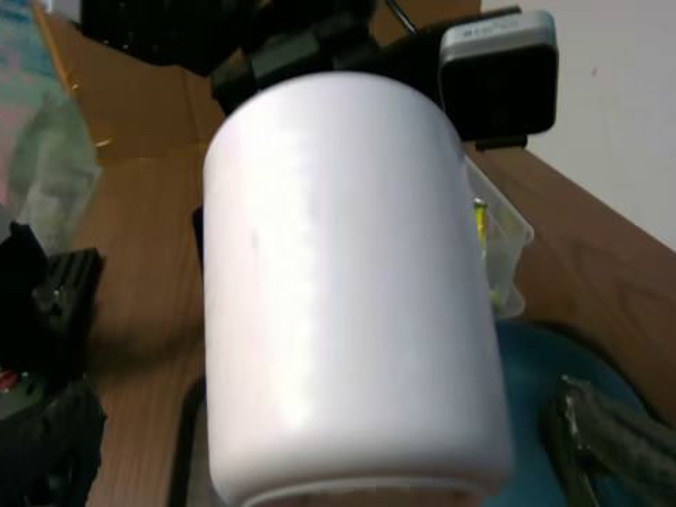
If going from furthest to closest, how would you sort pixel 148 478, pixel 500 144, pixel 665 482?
pixel 148 478, pixel 500 144, pixel 665 482

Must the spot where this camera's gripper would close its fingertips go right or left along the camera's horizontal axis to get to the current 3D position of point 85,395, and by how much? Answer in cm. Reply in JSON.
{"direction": "left", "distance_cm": 4.6}

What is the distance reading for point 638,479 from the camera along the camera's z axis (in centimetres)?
7.4

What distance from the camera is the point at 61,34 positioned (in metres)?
0.771

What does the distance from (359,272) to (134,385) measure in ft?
1.488

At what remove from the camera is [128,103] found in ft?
2.817

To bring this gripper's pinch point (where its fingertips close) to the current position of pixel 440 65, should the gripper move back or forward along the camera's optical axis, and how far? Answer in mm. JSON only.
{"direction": "forward", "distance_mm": 79}

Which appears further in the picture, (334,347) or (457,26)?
(457,26)

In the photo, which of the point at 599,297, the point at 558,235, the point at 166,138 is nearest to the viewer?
the point at 599,297

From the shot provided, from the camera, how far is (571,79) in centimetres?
69.7

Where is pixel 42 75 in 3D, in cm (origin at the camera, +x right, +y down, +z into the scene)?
(-55.4, -33.5, 82.3)

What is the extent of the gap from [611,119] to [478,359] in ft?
2.242

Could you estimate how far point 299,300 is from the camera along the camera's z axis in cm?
8.0

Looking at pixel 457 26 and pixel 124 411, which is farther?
pixel 124 411

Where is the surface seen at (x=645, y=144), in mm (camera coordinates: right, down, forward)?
(385, -137, 587)

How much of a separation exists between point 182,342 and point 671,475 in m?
0.494

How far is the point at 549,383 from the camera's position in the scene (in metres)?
0.414

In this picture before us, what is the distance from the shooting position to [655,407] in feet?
1.335

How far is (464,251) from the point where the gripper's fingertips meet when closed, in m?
0.047

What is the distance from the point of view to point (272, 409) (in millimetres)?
73

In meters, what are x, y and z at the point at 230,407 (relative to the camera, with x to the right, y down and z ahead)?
(-0.019, 0.027, 0.078)

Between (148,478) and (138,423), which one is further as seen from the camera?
(138,423)

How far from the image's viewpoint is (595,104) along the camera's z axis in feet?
2.162

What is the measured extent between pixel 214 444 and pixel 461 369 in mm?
45

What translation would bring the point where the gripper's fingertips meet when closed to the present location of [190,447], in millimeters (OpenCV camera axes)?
(-125, 137, 302)

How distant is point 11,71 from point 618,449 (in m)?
1.045
